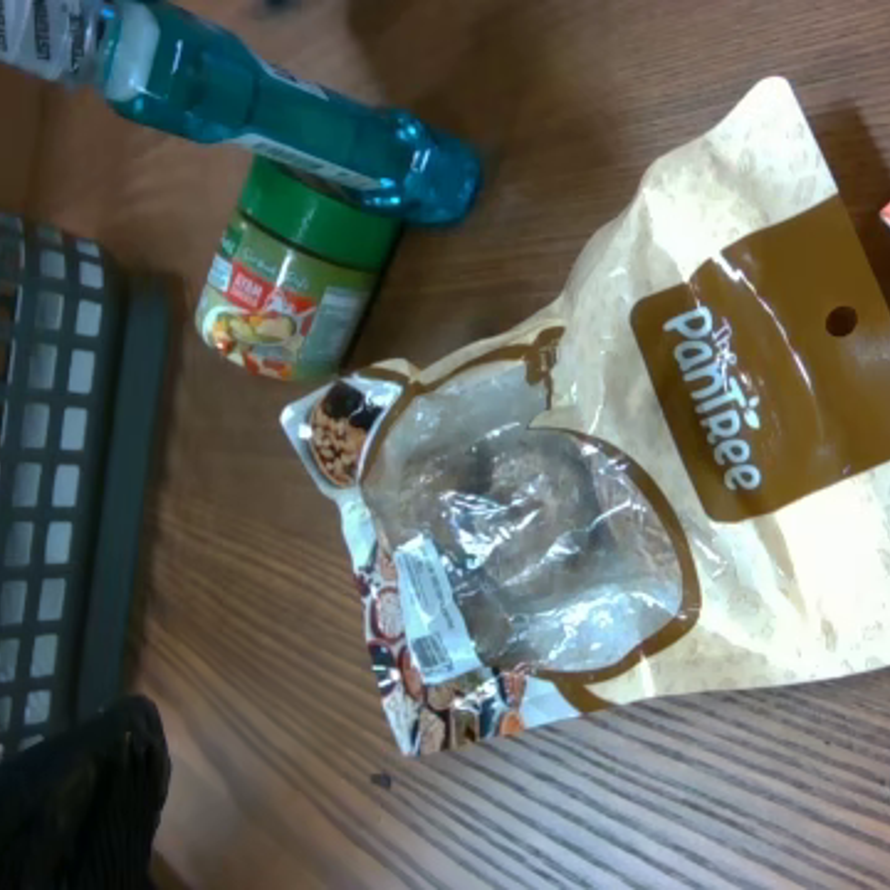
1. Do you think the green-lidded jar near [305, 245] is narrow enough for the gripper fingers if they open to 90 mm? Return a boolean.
true
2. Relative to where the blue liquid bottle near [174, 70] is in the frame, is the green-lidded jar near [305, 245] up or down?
down
